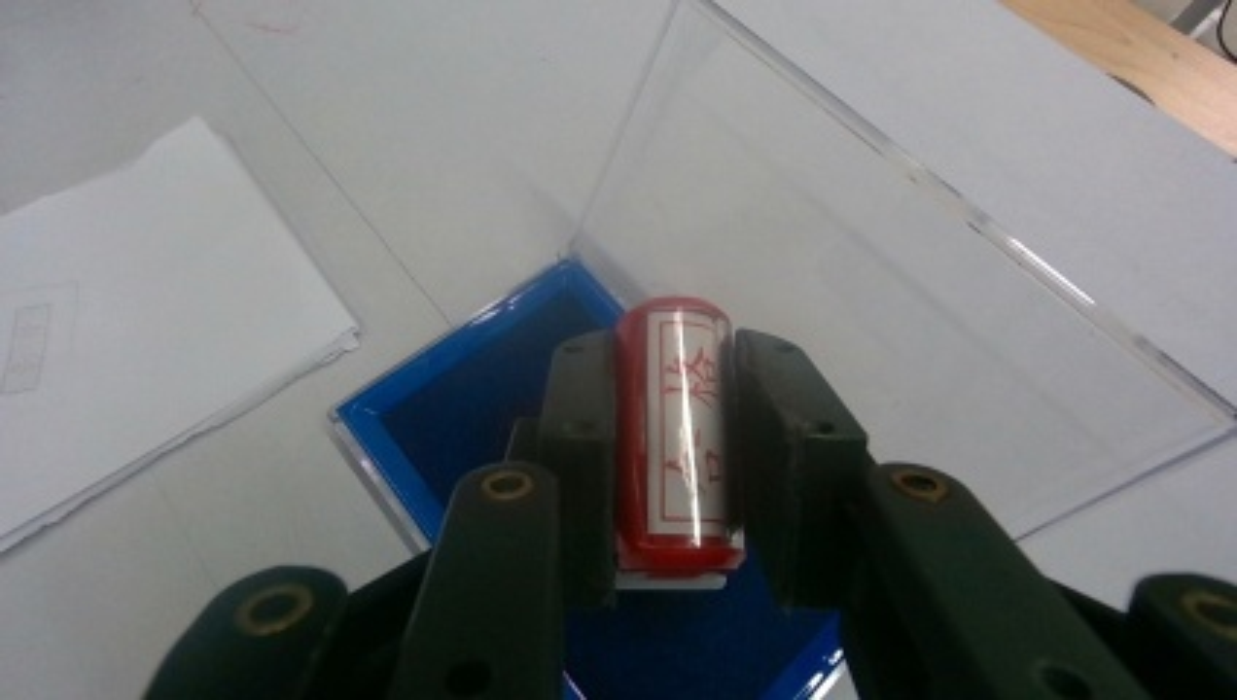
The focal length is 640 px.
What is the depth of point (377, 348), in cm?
19.7
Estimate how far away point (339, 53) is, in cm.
25.3
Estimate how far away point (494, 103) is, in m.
0.247
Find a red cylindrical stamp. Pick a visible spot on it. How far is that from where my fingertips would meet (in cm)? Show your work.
Where the fingertips would meet: at (667, 386), depth ≈ 11.2 cm
Red cylindrical stamp: at (681, 543), depth ≈ 8.4 cm
Ahead = object depth − fingertip depth = 8.4 − 11.2 = -2.8 cm
Right of the fingertips ≈ 0.0 cm
Down from the fingertips ≈ 1.9 cm
Straight-line distance = √(ahead² + right² + down²) = √((-2.8)² + 0.0² + 1.9²) = 3.4 cm
